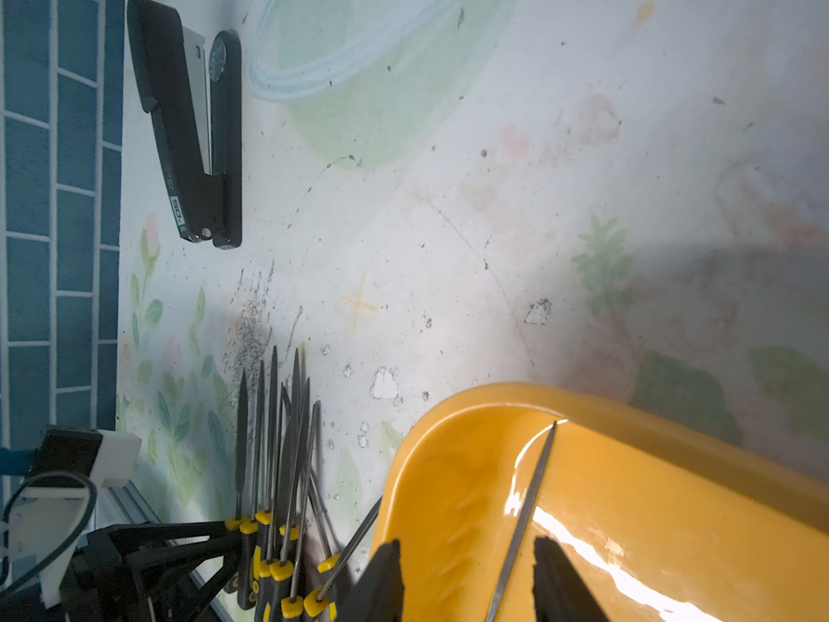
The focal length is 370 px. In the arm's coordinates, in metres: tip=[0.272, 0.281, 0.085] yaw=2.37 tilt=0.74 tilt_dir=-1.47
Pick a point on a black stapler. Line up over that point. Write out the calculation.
Black stapler: at (192, 127)
Going straight down, the gripper lands at: (556, 474)
Offset right in the image ≈ -0.258 m
Offset up in the image ≈ 0.192 m
Image right, in the arm's axes = (cos(yaw), sin(yaw)) = (cos(2.37), sin(2.37)) = (-0.717, 0.697)
Image up, in the arm's axes = (-sin(yaw), cos(yaw)) = (-0.697, -0.717)
Move = offset right × image right + offset up × image up = -0.258 × (-0.717, 0.697) + 0.192 × (-0.697, -0.717) = (0.051, -0.317) m
Goal = tip + move = (0.272, 0.281) + (0.051, -0.317) = (0.323, -0.036) m
Length of the move = √(0.051² + (-0.317)²) = 0.321 m
Lined up already (within 0.02 m)? 0.321 ≥ 0.02, so no
